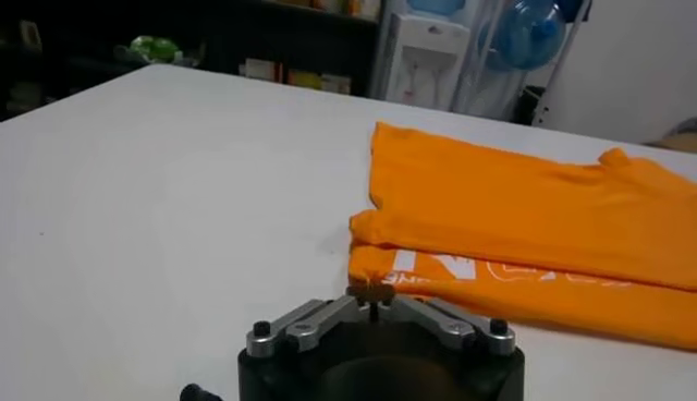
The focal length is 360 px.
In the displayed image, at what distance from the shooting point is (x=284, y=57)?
177.8cm

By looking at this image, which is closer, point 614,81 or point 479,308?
point 479,308

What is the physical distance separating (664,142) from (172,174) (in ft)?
8.077

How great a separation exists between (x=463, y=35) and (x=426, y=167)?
49.22 inches

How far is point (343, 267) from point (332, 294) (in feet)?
0.087

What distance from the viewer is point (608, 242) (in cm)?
32.8

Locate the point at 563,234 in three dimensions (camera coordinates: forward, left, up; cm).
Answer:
(32.8, -19.7, -2.6)

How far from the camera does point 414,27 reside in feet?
4.583

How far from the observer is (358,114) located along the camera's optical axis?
528mm

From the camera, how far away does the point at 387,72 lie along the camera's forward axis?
1542 mm

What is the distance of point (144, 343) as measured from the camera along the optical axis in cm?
17.7

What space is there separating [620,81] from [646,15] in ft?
0.976

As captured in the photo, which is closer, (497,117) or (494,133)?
(494,133)

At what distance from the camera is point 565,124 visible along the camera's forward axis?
197.1 cm

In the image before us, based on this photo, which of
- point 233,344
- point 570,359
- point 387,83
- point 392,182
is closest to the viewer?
point 233,344

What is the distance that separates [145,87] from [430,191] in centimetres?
41.1

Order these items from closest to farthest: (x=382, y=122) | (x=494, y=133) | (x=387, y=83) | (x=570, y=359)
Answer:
(x=570, y=359) → (x=382, y=122) → (x=494, y=133) → (x=387, y=83)

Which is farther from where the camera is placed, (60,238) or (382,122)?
(382,122)

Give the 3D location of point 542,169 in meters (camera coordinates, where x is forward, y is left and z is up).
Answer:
(0.450, -0.244, 0.046)

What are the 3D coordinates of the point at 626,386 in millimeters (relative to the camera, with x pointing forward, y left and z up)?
(200, -156, -101)

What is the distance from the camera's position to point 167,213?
268mm

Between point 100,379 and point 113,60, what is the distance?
6.331 ft

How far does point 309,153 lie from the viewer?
395 mm
